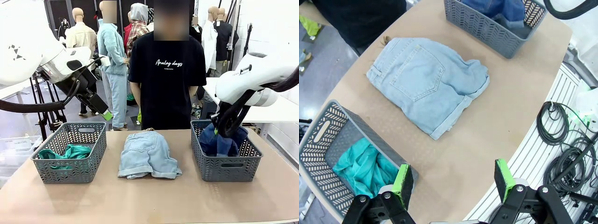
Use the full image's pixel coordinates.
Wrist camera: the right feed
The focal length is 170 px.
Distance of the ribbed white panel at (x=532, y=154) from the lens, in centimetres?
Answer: Looking through the camera, the ribbed white panel at (x=532, y=154) is about 59.4 centimetres away.
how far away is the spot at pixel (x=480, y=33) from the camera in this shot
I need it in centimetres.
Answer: Seen from the camera, the spot at pixel (x=480, y=33) lies at a depth of 49.7 centimetres.
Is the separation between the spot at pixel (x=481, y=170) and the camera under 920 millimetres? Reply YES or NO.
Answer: YES
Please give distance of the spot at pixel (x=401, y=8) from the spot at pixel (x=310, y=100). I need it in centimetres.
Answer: Measured in 3D, the distance from the spot at pixel (x=401, y=8) to the spot at pixel (x=310, y=100) is 152.9 centimetres.
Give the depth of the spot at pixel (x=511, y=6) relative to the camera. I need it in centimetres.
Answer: The spot at pixel (x=511, y=6) sits 38.3 centimetres from the camera.
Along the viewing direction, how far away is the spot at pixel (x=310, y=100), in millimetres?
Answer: Looking through the camera, the spot at pixel (x=310, y=100) is about 1392 millimetres away.
